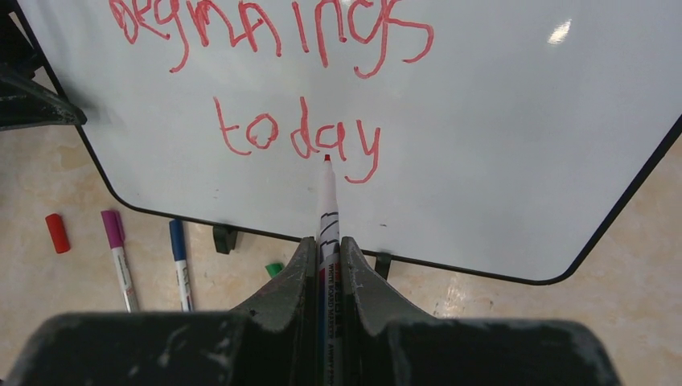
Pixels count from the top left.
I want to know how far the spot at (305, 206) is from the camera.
Its depth is about 29.2 cm.

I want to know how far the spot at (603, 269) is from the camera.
Its depth is about 31.2 cm.

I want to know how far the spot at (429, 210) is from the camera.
Its depth is about 26.5 cm.

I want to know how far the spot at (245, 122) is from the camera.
Its depth is about 25.1 cm.

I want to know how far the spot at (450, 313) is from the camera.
Its depth is about 32.3 cm.

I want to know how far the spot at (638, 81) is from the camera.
Its depth is about 18.0 cm.

